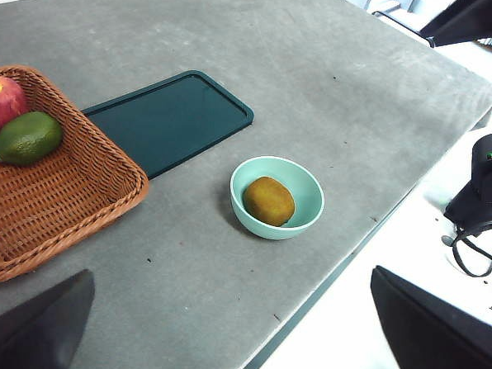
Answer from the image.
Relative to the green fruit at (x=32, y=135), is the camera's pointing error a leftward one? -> no
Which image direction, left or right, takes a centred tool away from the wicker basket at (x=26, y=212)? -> right
